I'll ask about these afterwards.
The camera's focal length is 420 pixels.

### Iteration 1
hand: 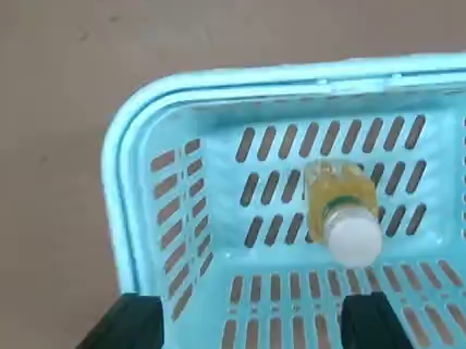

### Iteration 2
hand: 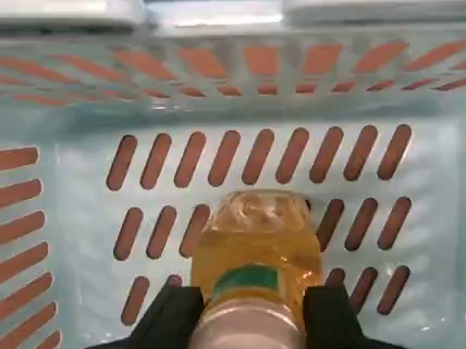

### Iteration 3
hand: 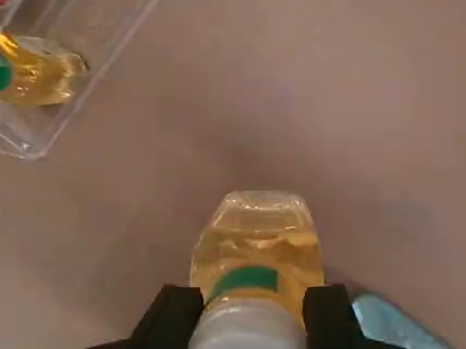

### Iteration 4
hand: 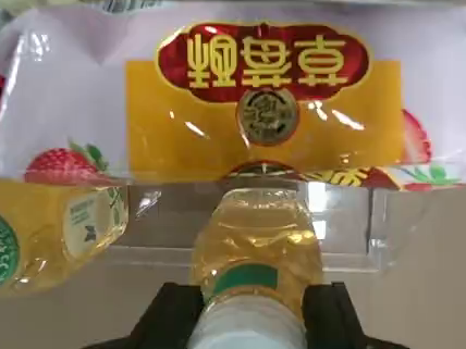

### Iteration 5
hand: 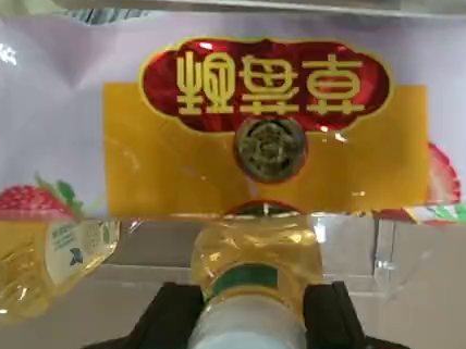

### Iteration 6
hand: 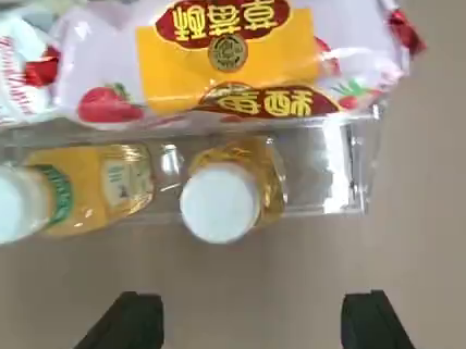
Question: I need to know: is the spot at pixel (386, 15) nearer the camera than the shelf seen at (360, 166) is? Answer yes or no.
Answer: Yes.

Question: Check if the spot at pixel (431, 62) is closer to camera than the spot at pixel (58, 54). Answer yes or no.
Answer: No.

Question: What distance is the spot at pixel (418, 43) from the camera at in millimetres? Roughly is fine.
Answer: 184

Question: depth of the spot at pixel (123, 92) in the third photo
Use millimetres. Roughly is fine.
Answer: 505

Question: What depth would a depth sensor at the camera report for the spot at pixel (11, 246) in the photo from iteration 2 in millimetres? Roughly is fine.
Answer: 241

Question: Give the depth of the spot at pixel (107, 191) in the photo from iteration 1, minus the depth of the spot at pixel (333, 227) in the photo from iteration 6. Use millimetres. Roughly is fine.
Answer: -97

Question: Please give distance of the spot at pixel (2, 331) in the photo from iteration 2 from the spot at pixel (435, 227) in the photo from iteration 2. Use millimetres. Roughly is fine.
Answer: 258

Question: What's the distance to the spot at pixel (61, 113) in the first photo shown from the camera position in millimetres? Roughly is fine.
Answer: 450

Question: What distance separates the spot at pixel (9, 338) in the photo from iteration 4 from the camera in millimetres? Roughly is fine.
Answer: 340

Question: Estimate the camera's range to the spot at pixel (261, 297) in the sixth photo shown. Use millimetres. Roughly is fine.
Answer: 382

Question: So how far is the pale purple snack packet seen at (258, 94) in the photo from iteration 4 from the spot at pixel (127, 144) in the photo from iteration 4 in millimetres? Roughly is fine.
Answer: 40

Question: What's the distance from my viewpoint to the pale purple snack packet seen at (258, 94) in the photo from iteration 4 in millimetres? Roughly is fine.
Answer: 124

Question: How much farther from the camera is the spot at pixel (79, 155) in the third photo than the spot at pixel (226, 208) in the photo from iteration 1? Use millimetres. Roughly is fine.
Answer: 77

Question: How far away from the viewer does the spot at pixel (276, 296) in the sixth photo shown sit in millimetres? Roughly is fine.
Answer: 380

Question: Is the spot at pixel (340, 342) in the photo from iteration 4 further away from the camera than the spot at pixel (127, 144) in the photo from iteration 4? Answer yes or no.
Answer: No.

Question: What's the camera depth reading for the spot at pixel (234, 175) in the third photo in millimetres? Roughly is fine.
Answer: 508

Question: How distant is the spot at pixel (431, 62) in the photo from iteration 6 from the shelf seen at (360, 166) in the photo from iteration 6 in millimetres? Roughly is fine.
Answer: 108

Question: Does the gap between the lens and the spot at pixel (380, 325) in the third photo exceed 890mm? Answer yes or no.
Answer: No.

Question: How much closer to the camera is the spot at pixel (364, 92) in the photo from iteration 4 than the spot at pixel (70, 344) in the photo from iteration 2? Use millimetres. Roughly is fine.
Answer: 169

